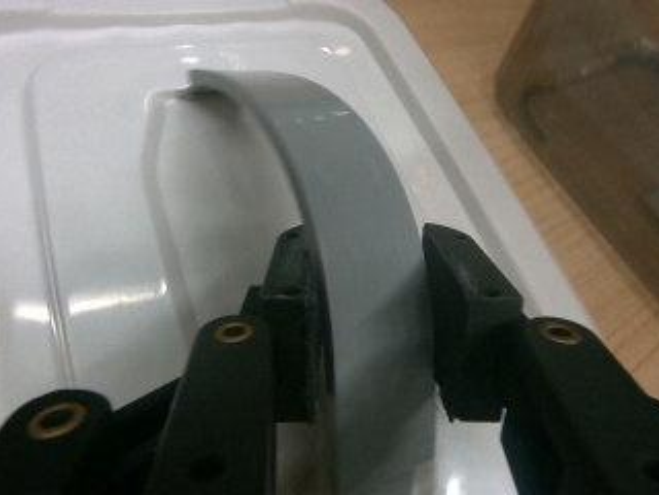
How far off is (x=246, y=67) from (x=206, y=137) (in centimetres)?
3.7

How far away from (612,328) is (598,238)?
0.035 metres

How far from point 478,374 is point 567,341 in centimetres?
1.5

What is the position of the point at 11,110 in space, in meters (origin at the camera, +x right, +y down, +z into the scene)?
(-0.099, -0.043, 0.138)

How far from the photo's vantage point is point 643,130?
0.199 metres

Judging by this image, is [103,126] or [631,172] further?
[631,172]

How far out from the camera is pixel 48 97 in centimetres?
14.3

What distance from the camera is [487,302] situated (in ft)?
0.241

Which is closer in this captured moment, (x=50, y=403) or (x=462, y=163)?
(x=50, y=403)

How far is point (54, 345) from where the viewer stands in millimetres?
111

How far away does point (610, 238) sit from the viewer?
16.5cm

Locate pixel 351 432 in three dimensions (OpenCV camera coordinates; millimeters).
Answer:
(4, 33, 81)

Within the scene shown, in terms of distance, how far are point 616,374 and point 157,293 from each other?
0.094 meters

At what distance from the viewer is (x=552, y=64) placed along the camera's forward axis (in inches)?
8.10

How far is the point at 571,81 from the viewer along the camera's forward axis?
0.203 meters

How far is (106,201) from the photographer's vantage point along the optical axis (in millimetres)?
132

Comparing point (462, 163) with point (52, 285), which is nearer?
point (52, 285)
